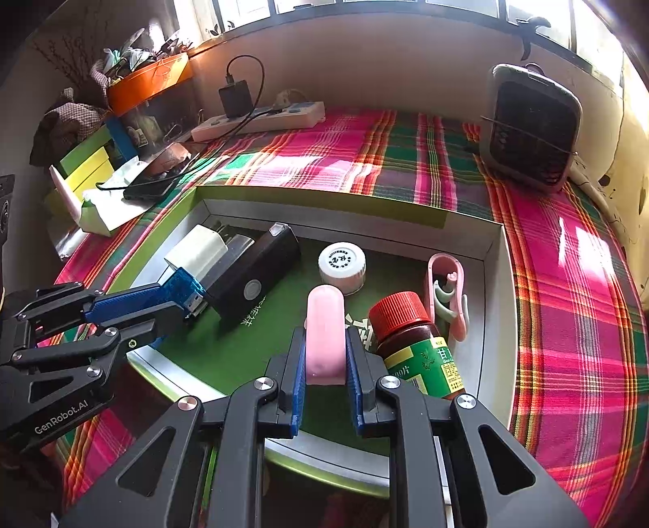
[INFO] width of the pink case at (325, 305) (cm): 1.7
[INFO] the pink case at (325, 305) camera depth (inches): 4.6
